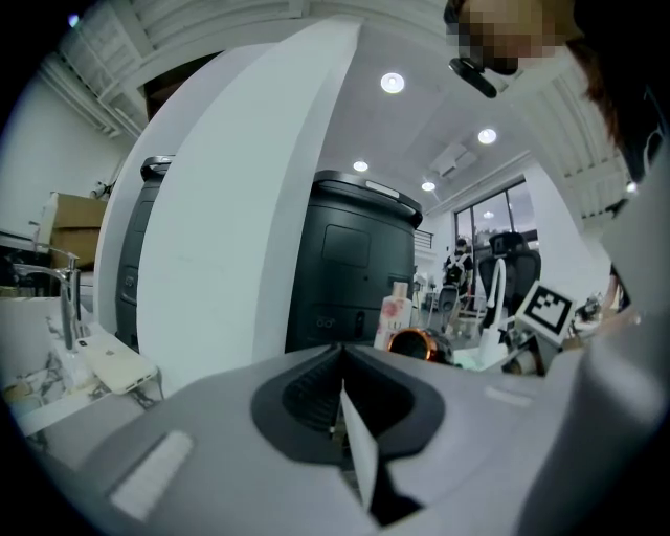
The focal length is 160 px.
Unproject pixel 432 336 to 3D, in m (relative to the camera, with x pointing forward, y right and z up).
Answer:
(0.161, 0.110, -0.081)

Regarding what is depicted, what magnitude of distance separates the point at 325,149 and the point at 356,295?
6.34 meters

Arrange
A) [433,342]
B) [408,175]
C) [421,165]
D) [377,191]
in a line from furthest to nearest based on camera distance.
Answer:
[408,175] → [421,165] → [377,191] → [433,342]

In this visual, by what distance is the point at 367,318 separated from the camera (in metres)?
0.51

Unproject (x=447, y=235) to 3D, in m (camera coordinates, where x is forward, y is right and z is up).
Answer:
(6.074, 4.769, 1.425)

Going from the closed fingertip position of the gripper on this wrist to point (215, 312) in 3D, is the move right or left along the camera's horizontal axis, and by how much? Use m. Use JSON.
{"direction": "left", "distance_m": 0.154}

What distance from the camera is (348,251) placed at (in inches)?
19.95

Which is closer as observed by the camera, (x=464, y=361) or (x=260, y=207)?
(x=260, y=207)

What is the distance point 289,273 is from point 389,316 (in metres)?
0.23

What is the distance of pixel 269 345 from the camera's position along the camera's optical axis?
0.23 metres

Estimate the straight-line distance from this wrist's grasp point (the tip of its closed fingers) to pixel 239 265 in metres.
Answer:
0.14

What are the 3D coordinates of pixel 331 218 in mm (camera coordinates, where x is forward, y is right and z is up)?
(507, -25, 162)

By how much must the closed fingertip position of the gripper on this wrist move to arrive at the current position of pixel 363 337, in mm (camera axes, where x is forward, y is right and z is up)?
(391, 75, -183)

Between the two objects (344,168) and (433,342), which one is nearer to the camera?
(433,342)

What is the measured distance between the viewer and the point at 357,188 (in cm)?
50.8

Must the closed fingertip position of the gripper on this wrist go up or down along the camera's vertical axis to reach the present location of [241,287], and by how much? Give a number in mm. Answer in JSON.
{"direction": "up", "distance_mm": 31}

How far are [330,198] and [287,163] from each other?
1.154 feet

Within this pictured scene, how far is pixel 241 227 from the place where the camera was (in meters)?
0.17

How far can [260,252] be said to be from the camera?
16.7 cm

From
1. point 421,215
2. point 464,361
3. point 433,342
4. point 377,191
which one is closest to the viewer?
point 433,342

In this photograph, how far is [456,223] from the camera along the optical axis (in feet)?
19.03

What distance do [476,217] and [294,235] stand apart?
23.662 feet

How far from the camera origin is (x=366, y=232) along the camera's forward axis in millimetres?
531

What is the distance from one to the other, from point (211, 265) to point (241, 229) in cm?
5.5

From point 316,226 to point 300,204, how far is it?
17.0 cm

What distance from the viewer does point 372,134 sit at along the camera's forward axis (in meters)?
4.14
